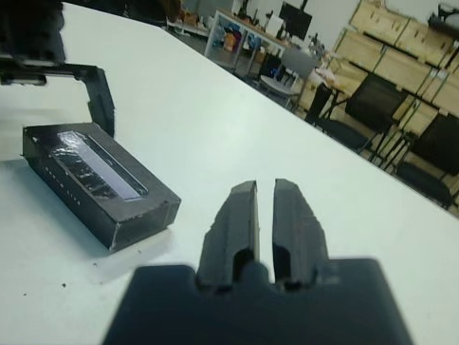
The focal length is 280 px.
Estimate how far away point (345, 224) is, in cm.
35.4
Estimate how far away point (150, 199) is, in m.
0.201
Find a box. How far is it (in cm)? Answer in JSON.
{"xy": [124, 205], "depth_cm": 18.6}
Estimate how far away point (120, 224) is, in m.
0.177
